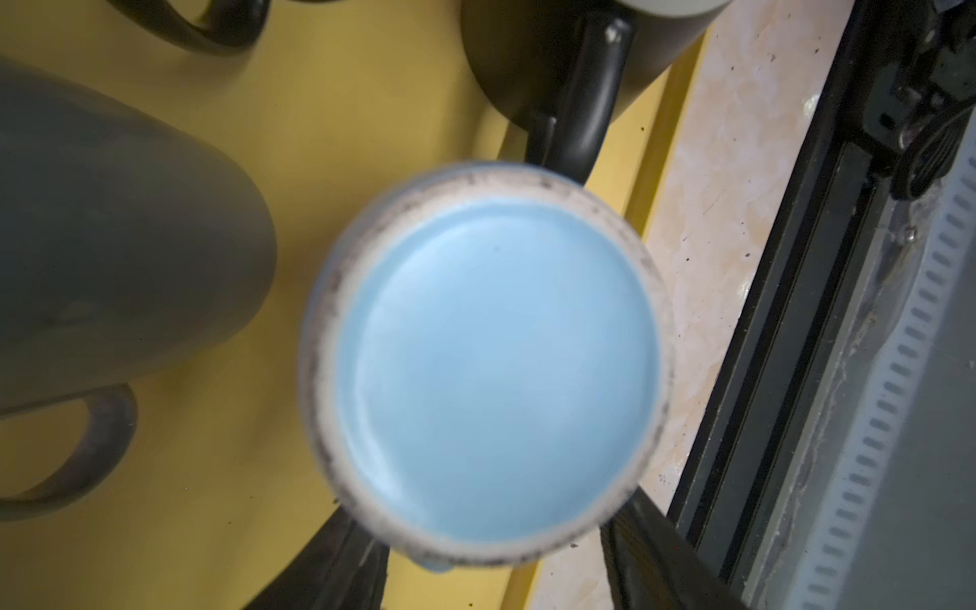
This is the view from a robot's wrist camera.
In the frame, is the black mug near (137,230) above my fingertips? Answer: Yep.
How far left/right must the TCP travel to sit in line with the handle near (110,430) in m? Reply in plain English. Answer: Seen from the wrist camera, the handle near (110,430) is offset from the fingertips by 0.128 meters left.
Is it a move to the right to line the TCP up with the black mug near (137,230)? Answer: Nope
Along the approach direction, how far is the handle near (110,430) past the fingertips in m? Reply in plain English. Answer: Only counting the approach direction, the handle near (110,430) is forward of the fingertip plane by 0.020 meters.
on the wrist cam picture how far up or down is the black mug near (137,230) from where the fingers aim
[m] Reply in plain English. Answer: The vertical component of the black mug near (137,230)'s offset from the gripper axis, in the wrist image, is 0.066 meters up.
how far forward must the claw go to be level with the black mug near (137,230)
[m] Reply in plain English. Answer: Along where the gripper points, the separation between its tips and the black mug near (137,230) is 0.009 meters.
